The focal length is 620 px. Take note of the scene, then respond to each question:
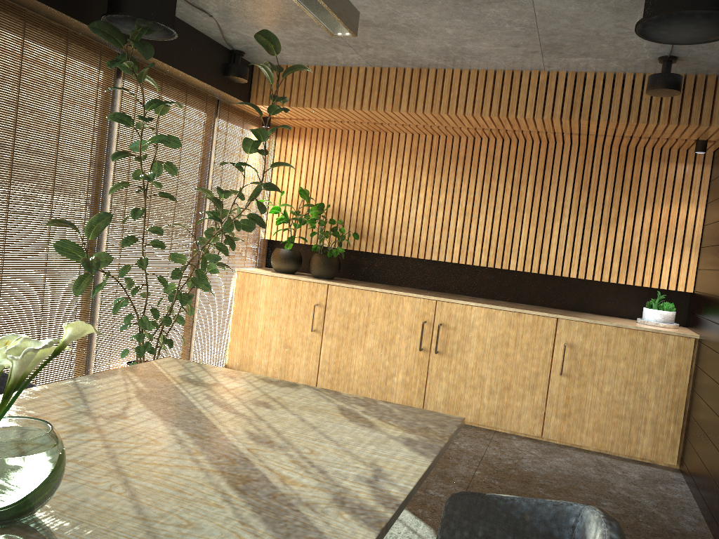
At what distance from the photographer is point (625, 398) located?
5932mm

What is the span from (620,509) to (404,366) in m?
2.59

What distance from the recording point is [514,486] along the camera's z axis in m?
4.88

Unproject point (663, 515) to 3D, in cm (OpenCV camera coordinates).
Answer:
(227, 184, 465)

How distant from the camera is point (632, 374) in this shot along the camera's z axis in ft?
19.4

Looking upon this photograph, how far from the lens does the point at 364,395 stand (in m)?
6.80

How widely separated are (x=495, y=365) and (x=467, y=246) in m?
1.43

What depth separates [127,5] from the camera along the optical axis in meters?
4.16

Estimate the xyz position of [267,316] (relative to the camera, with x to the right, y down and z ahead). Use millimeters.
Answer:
(-1058, 539, 7188)

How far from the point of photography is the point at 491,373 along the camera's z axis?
6347 mm

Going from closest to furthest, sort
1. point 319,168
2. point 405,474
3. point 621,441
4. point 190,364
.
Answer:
1. point 405,474
2. point 190,364
3. point 621,441
4. point 319,168

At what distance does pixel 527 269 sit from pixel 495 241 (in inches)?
18.2

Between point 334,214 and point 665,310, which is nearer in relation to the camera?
point 665,310

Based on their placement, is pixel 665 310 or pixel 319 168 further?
pixel 319 168

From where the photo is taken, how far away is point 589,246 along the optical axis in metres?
6.79

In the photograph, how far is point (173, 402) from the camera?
2.87 m

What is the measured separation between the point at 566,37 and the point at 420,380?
3.59m

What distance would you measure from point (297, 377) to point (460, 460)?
2.38m

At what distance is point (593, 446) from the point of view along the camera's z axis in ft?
19.8

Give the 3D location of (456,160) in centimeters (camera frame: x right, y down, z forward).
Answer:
(110, -124, 707)

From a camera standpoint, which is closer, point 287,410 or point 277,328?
point 287,410

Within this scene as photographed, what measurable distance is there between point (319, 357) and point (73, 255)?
3058 mm

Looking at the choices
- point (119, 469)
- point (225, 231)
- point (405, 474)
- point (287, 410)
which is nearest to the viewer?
point (119, 469)
